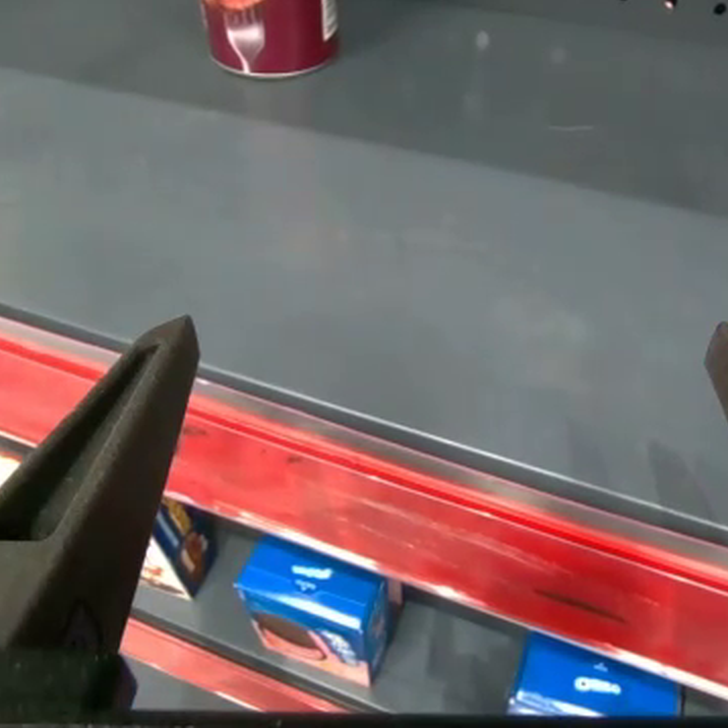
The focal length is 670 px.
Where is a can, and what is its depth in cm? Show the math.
Pixel: (275, 37)
Opposite edges: (208, 36), (336, 36)
Span in the image = 336 - 208 = 128 px
Real span ≈ 5.9 cm
Depth = focal length × real span / span in the image = 670 × 5.9 / 128 = 30.9 cm
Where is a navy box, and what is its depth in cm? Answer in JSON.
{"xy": [572, 684], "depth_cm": 38.7}
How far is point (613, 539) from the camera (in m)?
0.17
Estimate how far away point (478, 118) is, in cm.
28.3
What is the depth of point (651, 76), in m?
0.31
